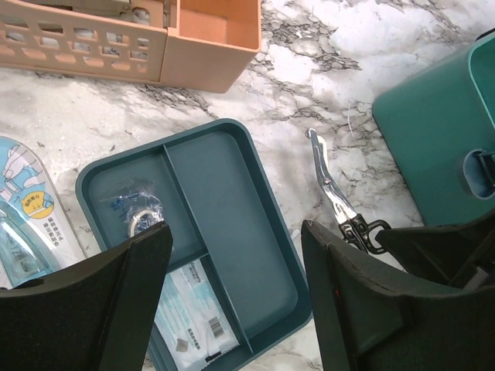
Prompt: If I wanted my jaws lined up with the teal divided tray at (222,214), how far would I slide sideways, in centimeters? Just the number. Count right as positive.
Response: -2.0

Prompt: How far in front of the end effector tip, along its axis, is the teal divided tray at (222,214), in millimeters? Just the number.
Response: 92

